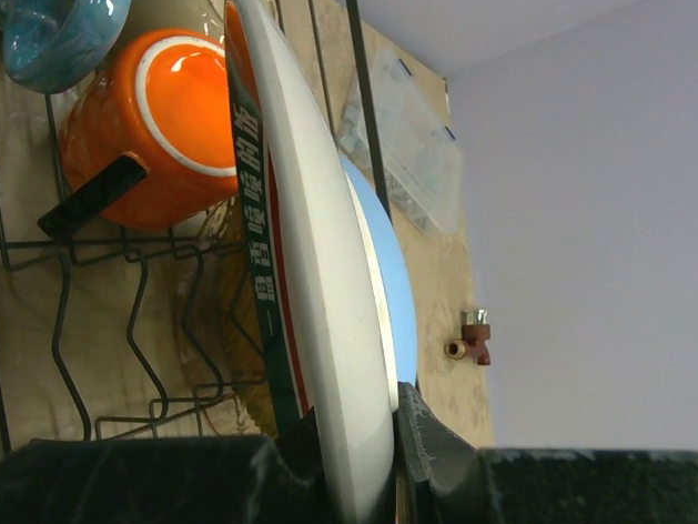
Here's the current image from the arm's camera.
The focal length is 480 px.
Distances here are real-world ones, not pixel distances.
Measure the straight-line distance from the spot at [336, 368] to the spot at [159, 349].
10.5 inches
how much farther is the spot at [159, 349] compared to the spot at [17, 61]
3.5 inches
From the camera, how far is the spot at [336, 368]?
3.2 inches
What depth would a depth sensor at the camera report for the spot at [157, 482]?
1.3 inches
